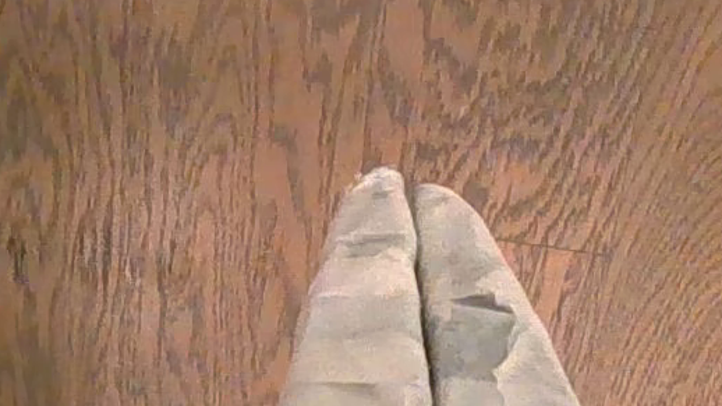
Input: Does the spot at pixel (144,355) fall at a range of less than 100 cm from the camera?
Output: yes
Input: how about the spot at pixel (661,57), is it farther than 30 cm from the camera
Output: yes
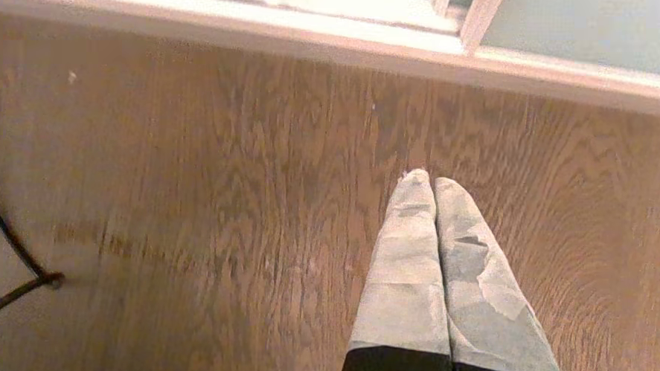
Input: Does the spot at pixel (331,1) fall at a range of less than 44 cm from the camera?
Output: no
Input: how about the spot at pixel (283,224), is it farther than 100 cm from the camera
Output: no
